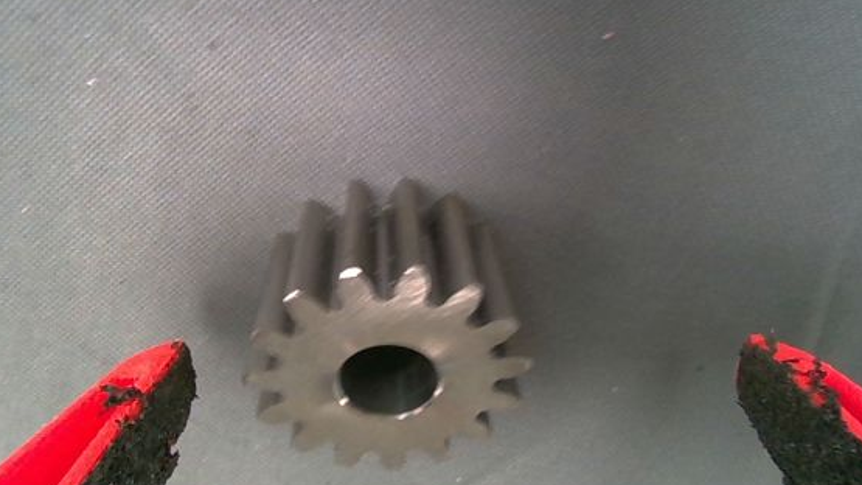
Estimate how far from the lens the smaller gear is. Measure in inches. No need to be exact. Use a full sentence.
Seen from the camera, the smaller gear lies at a depth of 3 inches.

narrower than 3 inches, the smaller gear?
Yes.

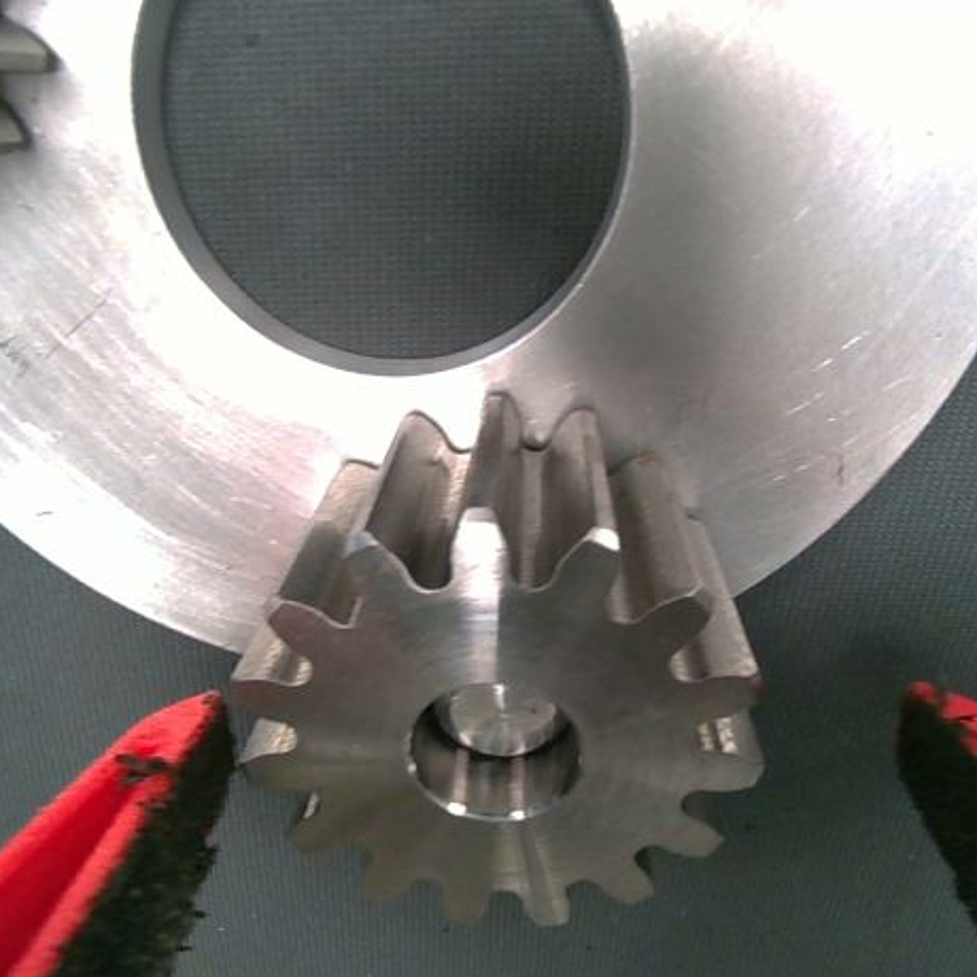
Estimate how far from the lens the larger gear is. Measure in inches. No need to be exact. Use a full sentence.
Seen from the camera, the larger gear lies at a depth of 3 inches.

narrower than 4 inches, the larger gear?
Yes.

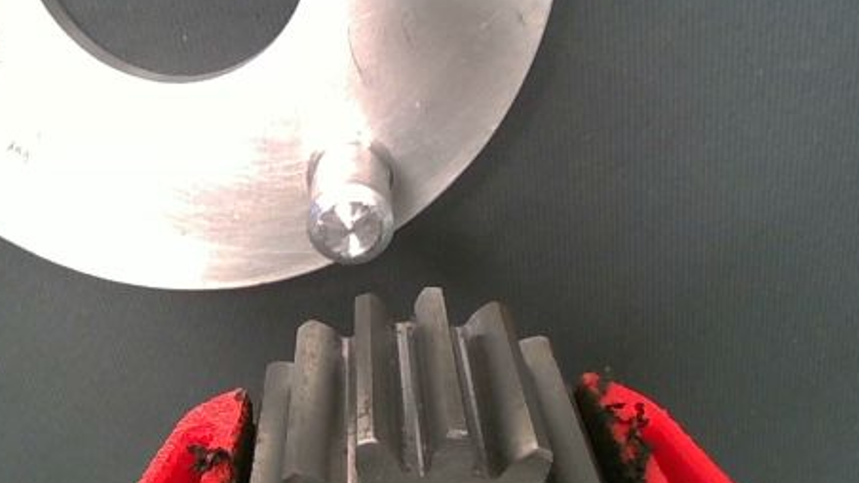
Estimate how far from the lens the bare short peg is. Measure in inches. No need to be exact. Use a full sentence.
Seen from the camera, the bare short peg lies at a depth of 5 inches.

